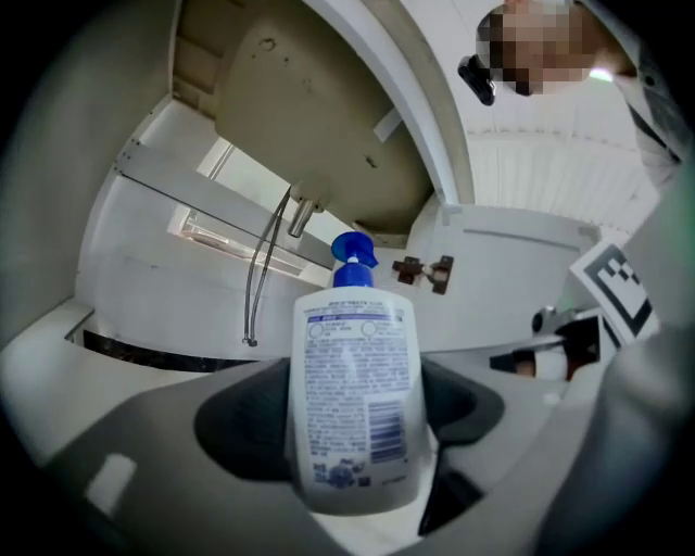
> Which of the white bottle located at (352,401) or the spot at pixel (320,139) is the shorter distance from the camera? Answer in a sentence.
The white bottle located at (352,401) is closest.
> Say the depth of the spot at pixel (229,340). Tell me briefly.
17.0 in.
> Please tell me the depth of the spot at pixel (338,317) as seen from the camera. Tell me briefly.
Somewhere near 2.9 in.
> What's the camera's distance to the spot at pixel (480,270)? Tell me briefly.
Approximately 7.8 in.
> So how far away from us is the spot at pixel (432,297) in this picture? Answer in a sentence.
I'd say 9.1 in.
